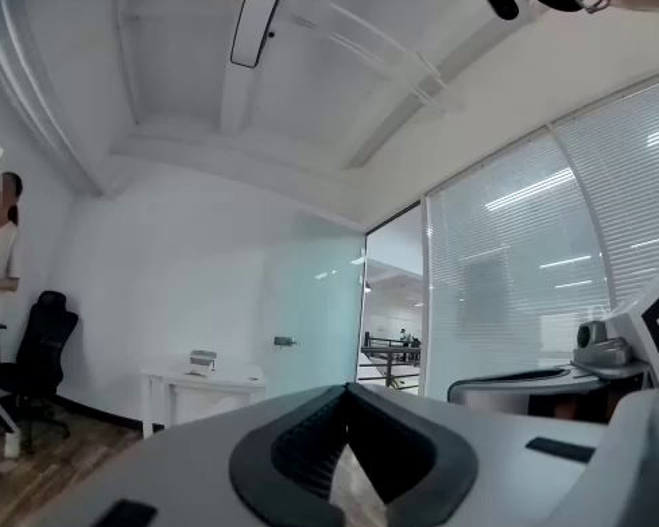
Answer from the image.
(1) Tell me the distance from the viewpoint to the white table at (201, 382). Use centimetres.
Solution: 99.3
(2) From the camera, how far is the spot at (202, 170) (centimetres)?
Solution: 196.3
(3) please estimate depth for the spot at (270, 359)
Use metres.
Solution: 1.703
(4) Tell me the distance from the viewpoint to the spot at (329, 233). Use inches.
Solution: 88.6
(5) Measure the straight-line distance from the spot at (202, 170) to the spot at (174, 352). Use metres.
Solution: 1.832
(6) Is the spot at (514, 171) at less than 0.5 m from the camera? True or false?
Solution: False.
